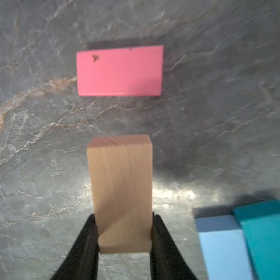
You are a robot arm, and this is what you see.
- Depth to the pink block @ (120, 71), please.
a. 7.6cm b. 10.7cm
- b. 10.7cm
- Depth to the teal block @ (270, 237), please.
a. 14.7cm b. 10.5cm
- b. 10.5cm
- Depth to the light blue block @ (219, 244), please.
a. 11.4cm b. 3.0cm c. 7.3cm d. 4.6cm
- a. 11.4cm
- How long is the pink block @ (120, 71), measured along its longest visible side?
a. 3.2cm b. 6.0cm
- b. 6.0cm
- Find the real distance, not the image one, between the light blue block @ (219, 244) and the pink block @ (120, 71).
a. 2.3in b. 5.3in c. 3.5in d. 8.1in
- b. 5.3in
